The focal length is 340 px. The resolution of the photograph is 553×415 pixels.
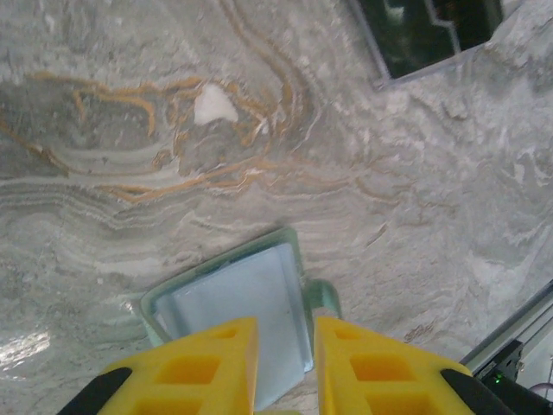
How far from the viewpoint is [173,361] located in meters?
0.068

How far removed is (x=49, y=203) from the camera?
12.4 centimetres

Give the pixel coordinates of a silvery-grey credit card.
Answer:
[242,298]

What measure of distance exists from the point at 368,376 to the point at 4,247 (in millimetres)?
128

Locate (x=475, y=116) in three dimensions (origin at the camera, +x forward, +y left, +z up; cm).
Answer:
(29.0, -16.8, 7.9)

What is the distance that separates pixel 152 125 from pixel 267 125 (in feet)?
0.186

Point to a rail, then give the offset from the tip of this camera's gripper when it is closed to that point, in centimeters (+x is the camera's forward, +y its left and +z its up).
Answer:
(518, 337), offset (38.2, -33.6, -14.9)

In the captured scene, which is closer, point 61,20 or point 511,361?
point 61,20

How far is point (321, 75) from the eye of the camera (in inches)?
7.29

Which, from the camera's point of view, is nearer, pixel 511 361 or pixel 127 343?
pixel 127 343

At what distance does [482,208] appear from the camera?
13.13 inches

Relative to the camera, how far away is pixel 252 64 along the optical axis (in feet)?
0.525

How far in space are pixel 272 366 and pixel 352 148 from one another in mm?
143

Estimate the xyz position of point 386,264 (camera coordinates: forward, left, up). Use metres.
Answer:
(0.257, -0.080, -0.043)

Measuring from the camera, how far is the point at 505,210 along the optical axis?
0.369m

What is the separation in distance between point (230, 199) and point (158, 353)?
0.105 m

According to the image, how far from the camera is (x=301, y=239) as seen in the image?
20.1 centimetres

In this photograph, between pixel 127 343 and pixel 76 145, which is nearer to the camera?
pixel 76 145

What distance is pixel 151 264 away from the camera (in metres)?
0.151
